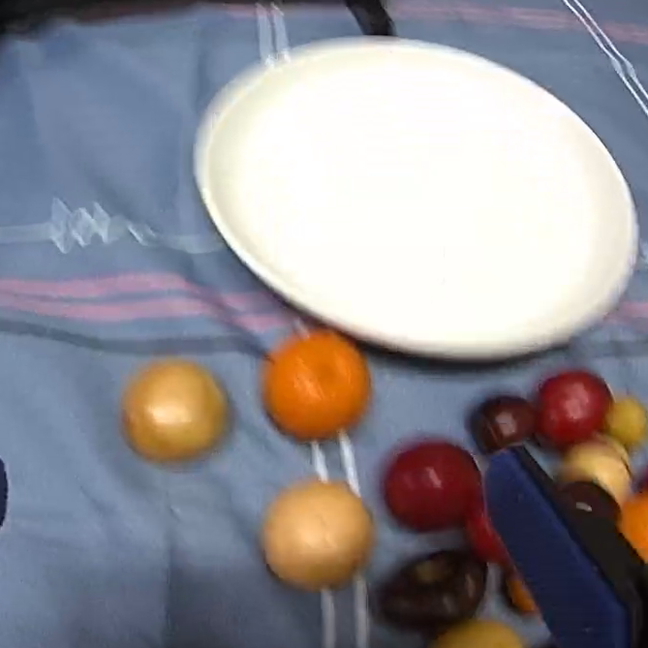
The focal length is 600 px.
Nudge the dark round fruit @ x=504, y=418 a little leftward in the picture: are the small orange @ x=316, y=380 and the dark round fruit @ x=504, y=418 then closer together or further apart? closer together
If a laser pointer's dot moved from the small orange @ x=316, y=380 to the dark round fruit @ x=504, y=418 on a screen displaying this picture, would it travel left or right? right
